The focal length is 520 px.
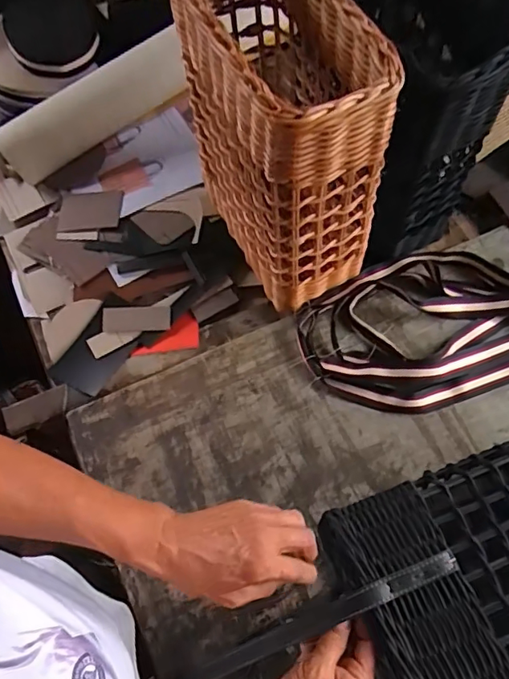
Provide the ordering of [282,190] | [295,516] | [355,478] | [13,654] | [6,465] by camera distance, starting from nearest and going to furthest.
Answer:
[13,654] < [6,465] < [295,516] < [282,190] < [355,478]

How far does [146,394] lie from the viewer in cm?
66.6

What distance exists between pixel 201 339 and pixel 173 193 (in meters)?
0.249

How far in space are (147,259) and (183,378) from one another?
7.66 inches

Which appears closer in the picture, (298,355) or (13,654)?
(13,654)

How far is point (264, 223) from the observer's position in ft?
1.942

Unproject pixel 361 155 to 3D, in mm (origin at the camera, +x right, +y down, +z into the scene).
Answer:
(100, -164, 512)

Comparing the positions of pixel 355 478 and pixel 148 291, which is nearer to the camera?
pixel 355 478

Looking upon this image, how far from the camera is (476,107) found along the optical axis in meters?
0.532

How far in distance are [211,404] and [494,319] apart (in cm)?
38.8

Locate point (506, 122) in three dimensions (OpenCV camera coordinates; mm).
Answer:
(393, -326, 862)

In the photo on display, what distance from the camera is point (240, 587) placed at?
391 millimetres

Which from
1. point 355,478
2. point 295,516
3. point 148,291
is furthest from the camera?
point 148,291

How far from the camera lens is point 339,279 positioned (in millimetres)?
673

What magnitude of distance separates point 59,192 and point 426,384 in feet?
2.040

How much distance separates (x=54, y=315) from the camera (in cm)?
75.0

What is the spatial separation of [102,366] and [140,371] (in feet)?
0.186

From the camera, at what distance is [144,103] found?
0.923m

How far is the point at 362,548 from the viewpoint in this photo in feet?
1.432

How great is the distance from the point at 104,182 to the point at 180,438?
440 mm

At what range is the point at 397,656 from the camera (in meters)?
0.391

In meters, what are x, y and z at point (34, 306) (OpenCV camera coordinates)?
(-0.313, -0.039, 0.775)

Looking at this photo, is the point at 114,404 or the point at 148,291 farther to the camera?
the point at 148,291
